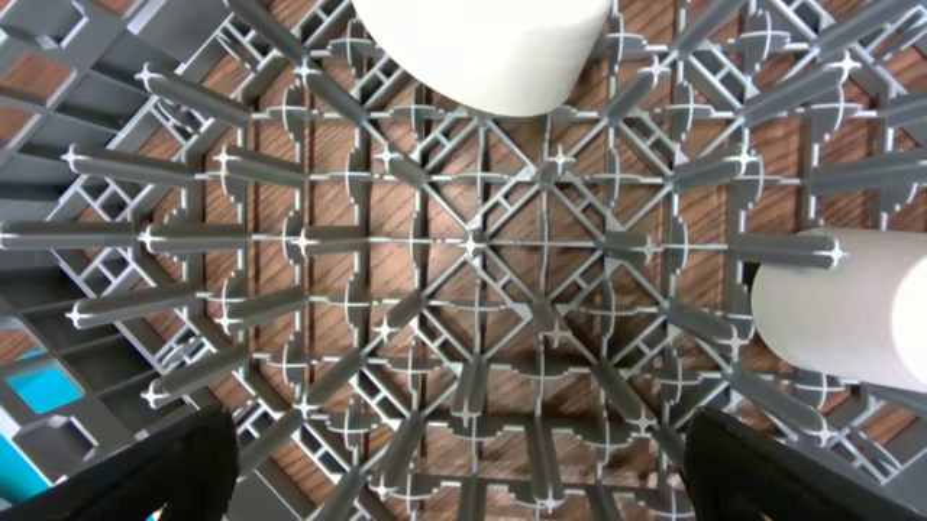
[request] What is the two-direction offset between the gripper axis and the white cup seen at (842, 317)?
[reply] right by 0.155 meters and down by 0.029 meters
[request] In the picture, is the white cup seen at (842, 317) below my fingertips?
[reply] no
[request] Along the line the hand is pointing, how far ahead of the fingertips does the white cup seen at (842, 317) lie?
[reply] about 0.091 meters
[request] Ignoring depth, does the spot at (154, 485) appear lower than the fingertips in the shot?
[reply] yes
